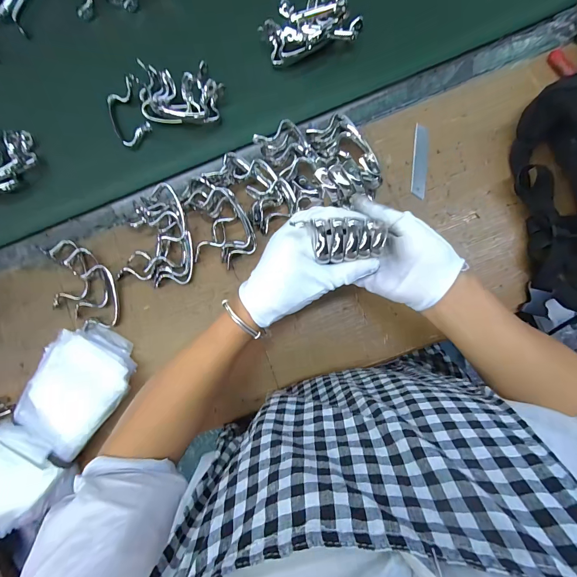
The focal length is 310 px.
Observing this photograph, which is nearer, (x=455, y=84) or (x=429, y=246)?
(x=429, y=246)

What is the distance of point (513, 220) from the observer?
0.41 m

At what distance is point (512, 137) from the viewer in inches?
16.07

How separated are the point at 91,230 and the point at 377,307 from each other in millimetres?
420

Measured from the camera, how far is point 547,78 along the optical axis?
420 mm

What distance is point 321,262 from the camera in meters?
0.28

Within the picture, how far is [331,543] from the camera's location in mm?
149

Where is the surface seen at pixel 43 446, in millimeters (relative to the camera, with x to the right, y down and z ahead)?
(-304, 196, 379)

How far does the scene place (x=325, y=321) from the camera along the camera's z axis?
0.42 m

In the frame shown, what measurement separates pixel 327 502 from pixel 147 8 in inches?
26.57

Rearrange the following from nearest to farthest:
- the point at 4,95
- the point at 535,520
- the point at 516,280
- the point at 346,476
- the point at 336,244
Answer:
the point at 535,520, the point at 346,476, the point at 336,244, the point at 516,280, the point at 4,95

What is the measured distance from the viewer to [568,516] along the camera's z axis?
0.486 feet

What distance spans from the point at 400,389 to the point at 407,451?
73mm

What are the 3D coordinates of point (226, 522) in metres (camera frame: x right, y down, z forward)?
(-0.037, 0.141, 0.184)

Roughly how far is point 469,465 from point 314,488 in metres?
0.09

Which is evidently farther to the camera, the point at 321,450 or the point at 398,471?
the point at 321,450

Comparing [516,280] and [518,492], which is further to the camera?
[516,280]

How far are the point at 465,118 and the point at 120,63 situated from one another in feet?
1.72

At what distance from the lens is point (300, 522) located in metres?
0.16

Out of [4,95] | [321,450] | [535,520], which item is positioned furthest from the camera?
[4,95]

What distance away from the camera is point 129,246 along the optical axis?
437mm

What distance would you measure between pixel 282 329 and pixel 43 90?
1.693 ft

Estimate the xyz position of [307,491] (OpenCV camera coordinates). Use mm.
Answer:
(11, 118, 177)
